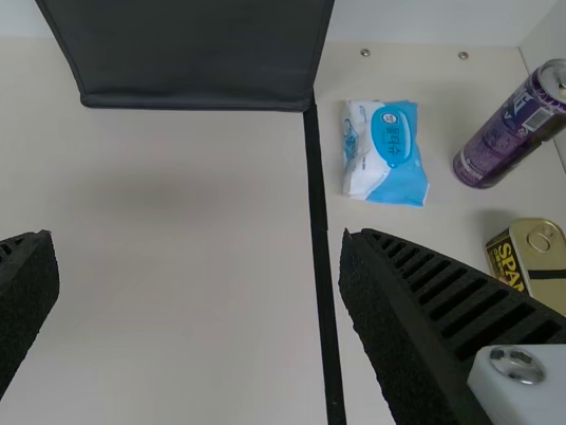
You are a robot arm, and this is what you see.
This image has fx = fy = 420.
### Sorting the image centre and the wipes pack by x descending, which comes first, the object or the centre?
The object.

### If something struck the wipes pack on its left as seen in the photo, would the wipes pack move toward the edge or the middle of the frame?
The edge.

